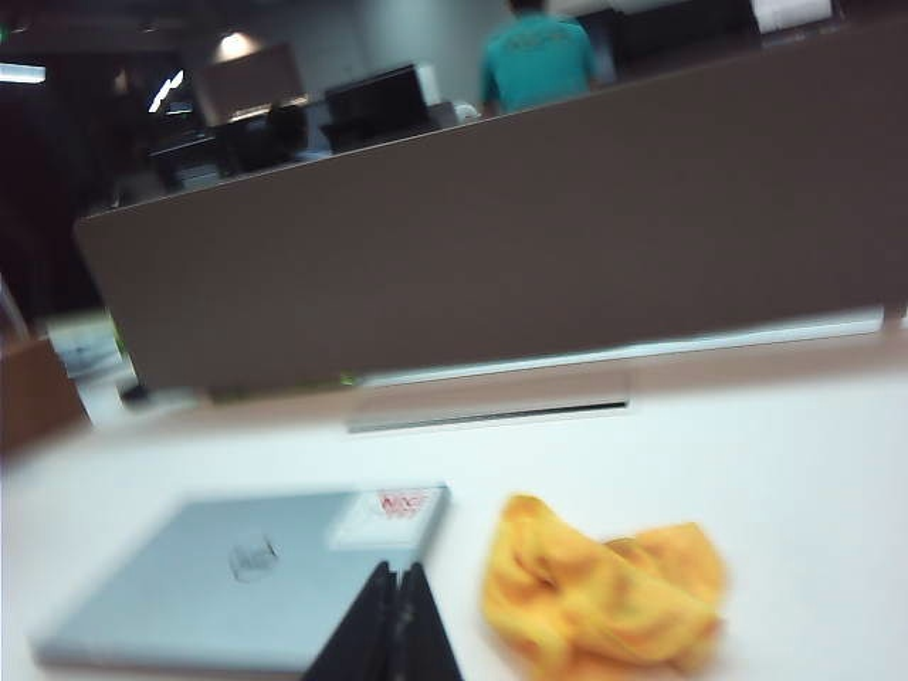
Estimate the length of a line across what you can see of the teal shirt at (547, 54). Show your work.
True size ≈ 49.7 cm
Endpoints: (482, 70), (591, 44)
Size in the image = sqrt((591 - 482)^2 + (70 - 44)^2) = 112 px
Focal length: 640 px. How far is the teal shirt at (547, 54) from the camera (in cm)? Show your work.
Depth = focal length * true size / size in the image = 640 * 49.7 / 112 = 284.0 cm
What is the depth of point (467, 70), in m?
4.706
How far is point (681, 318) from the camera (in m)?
0.828
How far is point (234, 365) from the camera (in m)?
1.023
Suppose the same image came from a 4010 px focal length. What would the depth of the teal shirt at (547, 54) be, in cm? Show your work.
Depth = focal length * true size / size in the image = 4010 * 49.7 / 112 = 1779.4 cm
